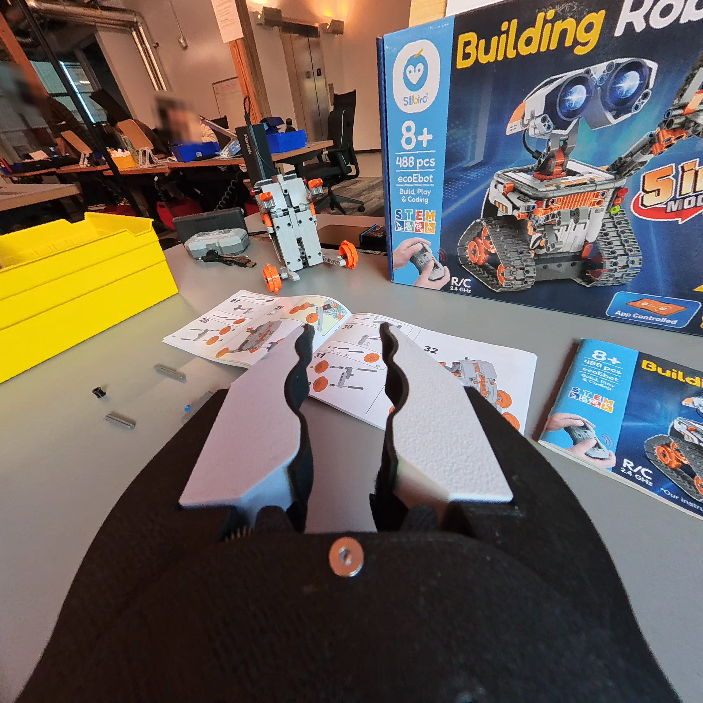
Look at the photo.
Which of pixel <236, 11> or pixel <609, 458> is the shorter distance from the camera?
pixel <609, 458>
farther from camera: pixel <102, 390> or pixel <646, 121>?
pixel <102, 390>
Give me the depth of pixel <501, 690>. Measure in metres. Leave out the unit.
0.038
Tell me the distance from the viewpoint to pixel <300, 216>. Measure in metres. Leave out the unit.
0.403
